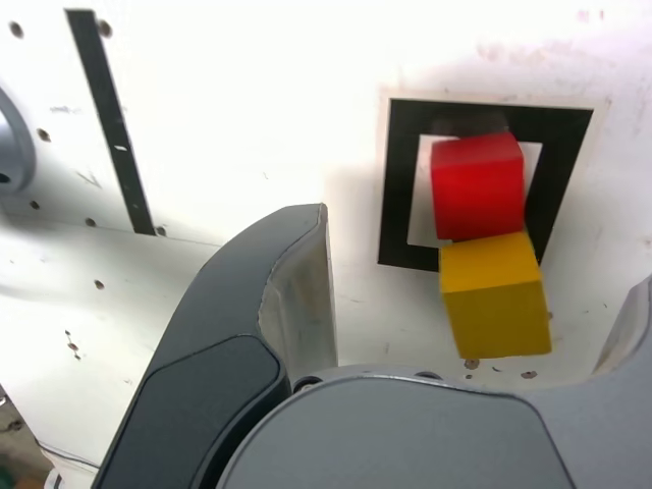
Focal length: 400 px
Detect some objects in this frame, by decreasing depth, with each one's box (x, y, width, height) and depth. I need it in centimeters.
red cube: [431, 132, 94, 108], 17.9 cm
yellow cube: [439, 232, 112, 127], 16.5 cm

